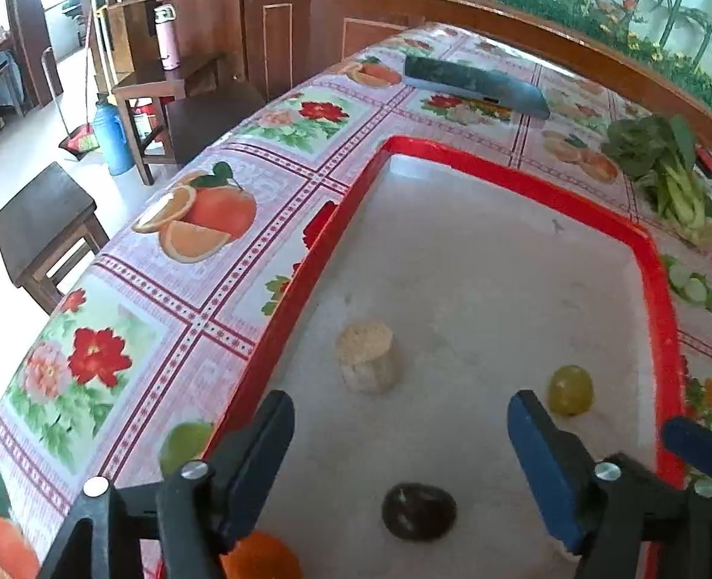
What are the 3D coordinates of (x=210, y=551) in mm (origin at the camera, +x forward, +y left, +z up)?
(52, 29, -48)

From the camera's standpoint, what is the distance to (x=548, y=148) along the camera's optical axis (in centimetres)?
29.5

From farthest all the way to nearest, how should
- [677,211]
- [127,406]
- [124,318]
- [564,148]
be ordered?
[564,148] → [677,211] → [124,318] → [127,406]

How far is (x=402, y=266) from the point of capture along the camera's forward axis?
0.655 feet

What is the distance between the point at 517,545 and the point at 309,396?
11.4 centimetres

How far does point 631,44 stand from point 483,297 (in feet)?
4.083

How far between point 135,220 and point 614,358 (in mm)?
308

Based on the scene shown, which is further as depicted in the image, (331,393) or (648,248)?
(648,248)

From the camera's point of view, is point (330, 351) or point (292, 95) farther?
point (292, 95)

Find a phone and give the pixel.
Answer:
[474, 85]

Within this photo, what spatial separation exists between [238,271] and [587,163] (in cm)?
32.1

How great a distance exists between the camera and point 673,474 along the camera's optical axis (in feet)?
0.360

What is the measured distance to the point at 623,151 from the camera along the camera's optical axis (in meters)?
0.292

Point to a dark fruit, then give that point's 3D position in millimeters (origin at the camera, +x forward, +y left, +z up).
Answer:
(417, 510), at (112, -20, -78)

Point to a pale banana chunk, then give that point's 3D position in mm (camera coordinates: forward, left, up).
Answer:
(366, 356), at (145, -4, -27)

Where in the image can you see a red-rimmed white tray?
(525, 184)

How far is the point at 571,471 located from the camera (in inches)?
2.61

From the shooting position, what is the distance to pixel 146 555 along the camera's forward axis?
10.9 centimetres

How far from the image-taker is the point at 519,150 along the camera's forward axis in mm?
286

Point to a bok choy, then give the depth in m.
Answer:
(673, 172), 0.243 m

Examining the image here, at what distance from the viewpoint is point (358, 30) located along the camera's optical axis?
105.9 cm

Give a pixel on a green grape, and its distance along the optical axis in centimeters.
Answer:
[571, 389], 14.4 centimeters

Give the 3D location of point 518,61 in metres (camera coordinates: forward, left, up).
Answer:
(0.422, -0.224, 0.336)
